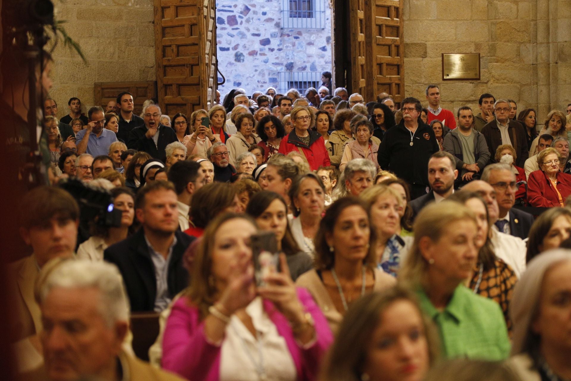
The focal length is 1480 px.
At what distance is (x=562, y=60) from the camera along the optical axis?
2607 cm

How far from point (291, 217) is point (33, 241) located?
4259 millimetres

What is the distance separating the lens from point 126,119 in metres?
19.5

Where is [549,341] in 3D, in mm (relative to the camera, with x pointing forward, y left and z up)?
(4581, -819, -469)

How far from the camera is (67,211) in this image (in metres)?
5.99

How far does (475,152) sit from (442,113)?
3479 mm

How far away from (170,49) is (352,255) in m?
16.4

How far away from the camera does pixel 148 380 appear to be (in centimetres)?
425

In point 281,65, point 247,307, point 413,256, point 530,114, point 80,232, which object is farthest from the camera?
point 281,65

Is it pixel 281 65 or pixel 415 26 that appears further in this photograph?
pixel 281 65

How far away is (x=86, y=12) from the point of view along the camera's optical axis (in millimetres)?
23316

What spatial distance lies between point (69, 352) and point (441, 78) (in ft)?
74.2

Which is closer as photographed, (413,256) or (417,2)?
(413,256)

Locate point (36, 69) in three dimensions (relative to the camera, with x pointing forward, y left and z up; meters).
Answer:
(3.86, 0.65, 0.32)

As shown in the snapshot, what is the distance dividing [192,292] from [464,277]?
1.08m

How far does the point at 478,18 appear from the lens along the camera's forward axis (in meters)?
26.2

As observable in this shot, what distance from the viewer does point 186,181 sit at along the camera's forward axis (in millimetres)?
10532

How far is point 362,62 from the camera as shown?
24944mm

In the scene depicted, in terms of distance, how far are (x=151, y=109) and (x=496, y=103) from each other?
5944mm

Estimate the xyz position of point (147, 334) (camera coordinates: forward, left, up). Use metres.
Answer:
(6.08, 0.57, -0.59)

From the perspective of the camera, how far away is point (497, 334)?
5486mm

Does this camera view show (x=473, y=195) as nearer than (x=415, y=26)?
Yes

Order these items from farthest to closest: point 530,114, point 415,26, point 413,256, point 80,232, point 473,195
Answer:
point 415,26
point 530,114
point 80,232
point 473,195
point 413,256
